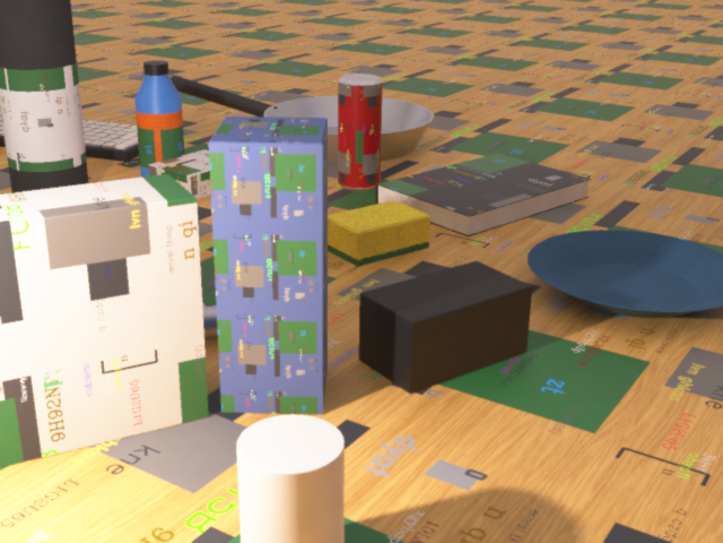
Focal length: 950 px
depth from camera for the spot at pixel (102, 246)
Answer in mm. No need to be exact. Just the number. 593
The book near (485, 192) — depth? Answer in mm. No need to be exact. Just the number. 1087
What's the distance from my viewpoint to the bottle near (158, 117)? Answer in mm. No need to be exact. Just the number. 1161
How far does the camera sit from the spot at pixel (512, 76)? Answer in mm. No need to be exact. Just the number. 1856
Work out how far the box near (443, 325) is from the camera's viewpoint. Answer in mm. No need to be exact. Just the number. 705
Is distance camera to the spot at pixel (348, 351) smaller than 1100 millimetres? Reply YES or NO. YES.
Which is farther from the spot the photo was taken from, the spot at pixel (575, 225) or the spot at pixel (99, 153)? spot at pixel (99, 153)
